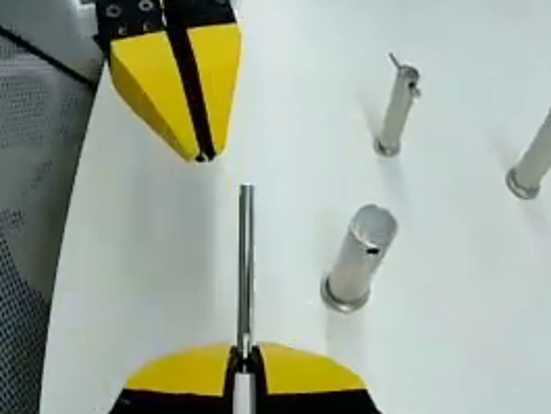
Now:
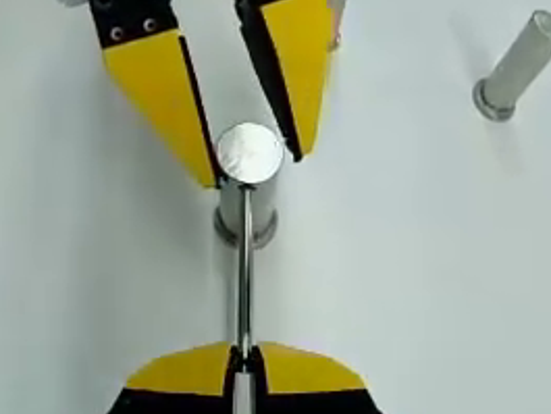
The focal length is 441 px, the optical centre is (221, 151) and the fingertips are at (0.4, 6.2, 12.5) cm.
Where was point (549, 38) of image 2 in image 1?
out of view
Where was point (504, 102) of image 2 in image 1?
[532, 183]
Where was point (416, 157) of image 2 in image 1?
[468, 234]
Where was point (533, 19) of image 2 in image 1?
[550, 114]
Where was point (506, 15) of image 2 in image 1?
[526, 112]
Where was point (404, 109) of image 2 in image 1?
[455, 198]
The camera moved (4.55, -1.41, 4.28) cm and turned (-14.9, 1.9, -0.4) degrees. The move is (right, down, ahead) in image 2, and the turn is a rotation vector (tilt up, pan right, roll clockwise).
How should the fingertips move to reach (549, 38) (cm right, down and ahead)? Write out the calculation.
In image 1: out of view, so can't triangulate
Depth ≈ 14.9 cm
Right of the camera ≈ 14.4 cm
Down from the camera ≈ -5.0 cm
Offset = (right, down, depth) − fingertips = (14.4, -5.0, 14.9) − (0.4, 6.2, 12.5) = (14.0, -11.2, 2.4) cm
Between the fingers? no
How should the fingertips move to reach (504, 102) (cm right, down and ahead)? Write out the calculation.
In image 1: (532, 183)
Lens distortion: too large to triangulate
Depth ≈ 19.4 cm
Right of the camera ≈ 14.6 cm
Down from the camera ≈ -2.5 cm
Offset = (right, down, depth) − fingertips = (14.6, -2.5, 19.4) − (0.4, 6.2, 12.5) = (14.2, -8.7, 6.9) cm
Between the fingers? no
